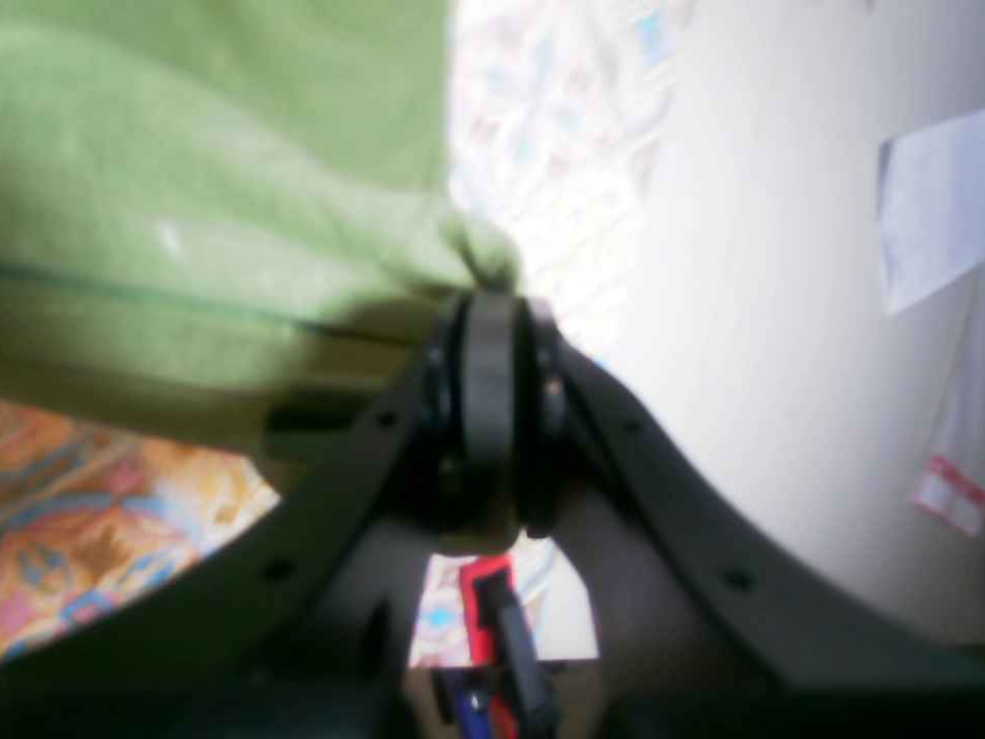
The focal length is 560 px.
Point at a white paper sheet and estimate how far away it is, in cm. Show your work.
Position in the image: (943, 162)
Edges: (939, 123), (944, 285)
Apparent size = sqrt((944 - 939)^2 + (285 - 123)^2) = 162 px
Actual size ≈ 14.4 cm
Depth = focal length * actual size / apparent size = 560 * 14.4 / 162 = 49.8 cm
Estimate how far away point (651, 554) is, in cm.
6.3
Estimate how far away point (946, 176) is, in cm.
50.5
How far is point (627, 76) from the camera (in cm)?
30.4
